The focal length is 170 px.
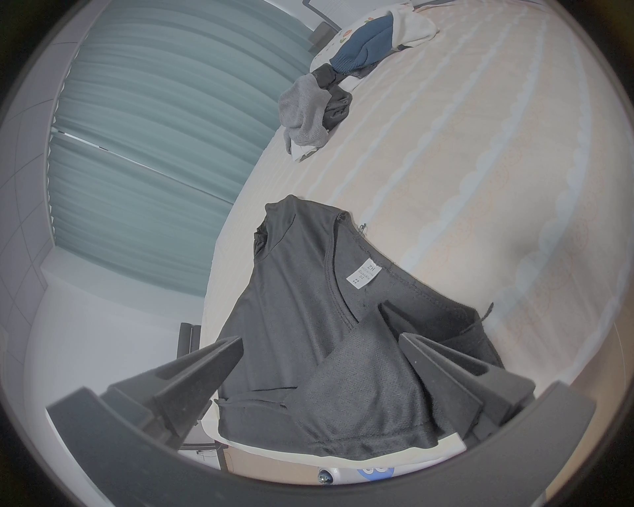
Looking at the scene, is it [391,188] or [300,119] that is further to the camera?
[300,119]

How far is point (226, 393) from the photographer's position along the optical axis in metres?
0.339

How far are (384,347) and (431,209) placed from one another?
0.124 m

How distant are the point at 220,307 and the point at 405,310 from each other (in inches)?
27.20

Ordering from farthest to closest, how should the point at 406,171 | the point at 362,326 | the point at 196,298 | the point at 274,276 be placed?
the point at 196,298
the point at 274,276
the point at 406,171
the point at 362,326

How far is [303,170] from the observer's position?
37.5 cm

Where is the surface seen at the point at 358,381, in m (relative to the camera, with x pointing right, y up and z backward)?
(0.035, -0.106, -0.120)

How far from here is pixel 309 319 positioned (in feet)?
0.639

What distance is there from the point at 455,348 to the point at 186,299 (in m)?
2.845

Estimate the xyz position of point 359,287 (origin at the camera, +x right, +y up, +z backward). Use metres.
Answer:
(0.040, -0.031, -0.153)

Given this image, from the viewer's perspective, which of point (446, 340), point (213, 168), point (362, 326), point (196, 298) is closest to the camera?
point (446, 340)

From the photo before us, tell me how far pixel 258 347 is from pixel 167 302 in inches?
98.60

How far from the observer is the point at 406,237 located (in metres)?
0.147

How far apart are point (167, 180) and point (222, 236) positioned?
0.816 meters

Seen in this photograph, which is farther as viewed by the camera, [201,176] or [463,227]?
[201,176]

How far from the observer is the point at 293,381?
0.598 ft

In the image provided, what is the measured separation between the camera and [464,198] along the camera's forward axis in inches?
4.40

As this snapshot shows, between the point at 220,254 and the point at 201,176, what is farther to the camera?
the point at 201,176

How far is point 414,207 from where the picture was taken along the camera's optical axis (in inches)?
5.84

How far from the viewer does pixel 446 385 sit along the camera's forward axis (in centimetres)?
4.5

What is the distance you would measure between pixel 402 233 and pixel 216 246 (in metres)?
1.724

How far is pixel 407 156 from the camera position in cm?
16.8

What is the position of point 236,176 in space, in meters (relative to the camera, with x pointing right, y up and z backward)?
(-0.719, 0.698, -1.377)
